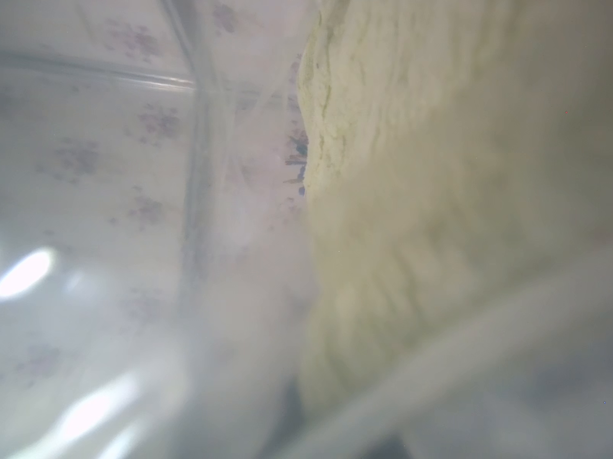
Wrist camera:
Work out how far the spot at [134, 45] is from the camera's viewpoint. Give it in m.
=> 0.621 m
Depth to the spot at [39, 244], please. Give it in m.
=> 0.655 m
Depth to the spot at [240, 127], please. Give it in m.
=> 0.732 m
How far back from the lens is the spot at [81, 77]? Give it in m.
=> 0.694 m
What distance is the spot at [118, 340] from the camera at? Give it in m.
=> 0.655 m
Where along the depth axis is the spot at [35, 174], counting from the camera? Give it in m.
=> 0.667 m
